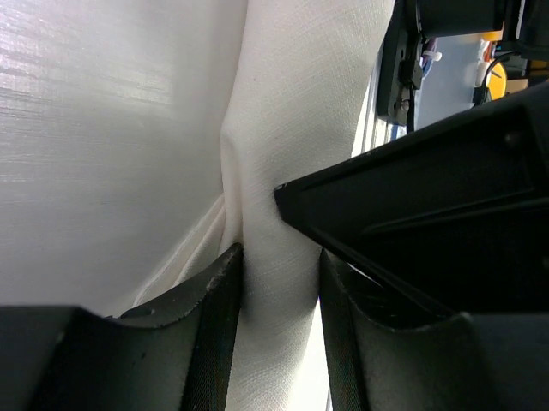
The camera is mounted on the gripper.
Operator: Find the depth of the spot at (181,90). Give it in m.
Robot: 0.115 m
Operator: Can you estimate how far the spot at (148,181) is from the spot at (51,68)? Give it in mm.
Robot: 40 mm
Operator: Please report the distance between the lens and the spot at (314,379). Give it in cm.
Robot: 25.4 cm
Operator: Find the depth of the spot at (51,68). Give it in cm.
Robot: 8.2 cm
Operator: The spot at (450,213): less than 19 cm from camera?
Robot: yep
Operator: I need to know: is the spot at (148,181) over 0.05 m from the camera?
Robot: yep
